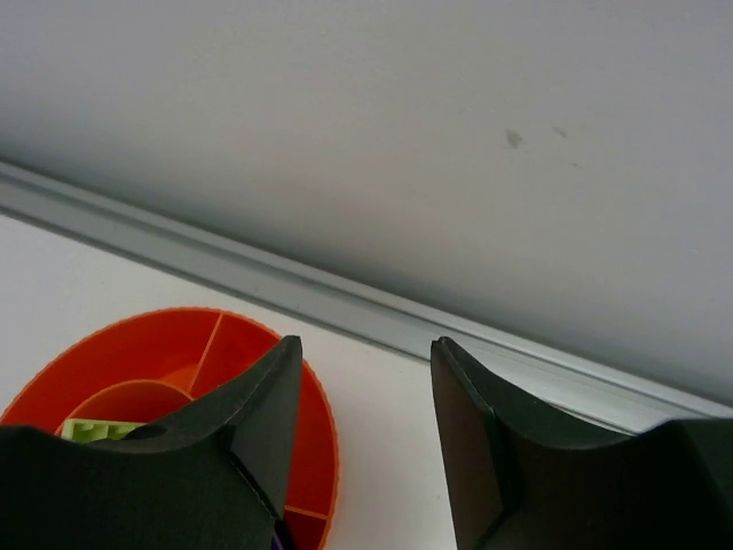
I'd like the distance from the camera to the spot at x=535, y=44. 0.180 meters
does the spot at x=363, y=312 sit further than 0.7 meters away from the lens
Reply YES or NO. NO
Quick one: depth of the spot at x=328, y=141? 0.261 meters
